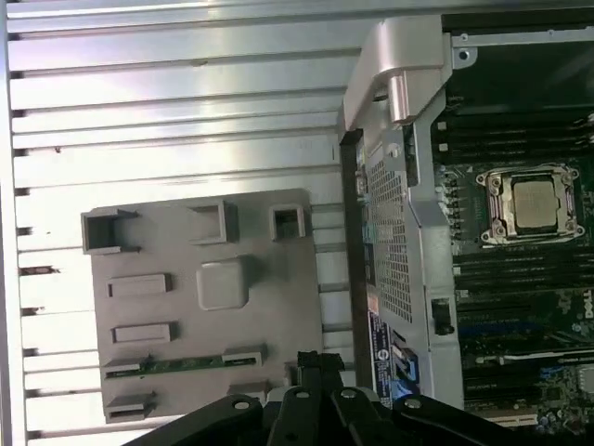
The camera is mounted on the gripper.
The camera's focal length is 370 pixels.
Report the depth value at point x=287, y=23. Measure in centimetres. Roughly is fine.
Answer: approximately 37 centimetres
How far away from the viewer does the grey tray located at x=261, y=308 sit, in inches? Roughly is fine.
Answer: approximately 14 inches
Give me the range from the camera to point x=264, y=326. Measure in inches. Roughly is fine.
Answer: approximately 14 inches
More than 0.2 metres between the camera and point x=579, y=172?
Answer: yep
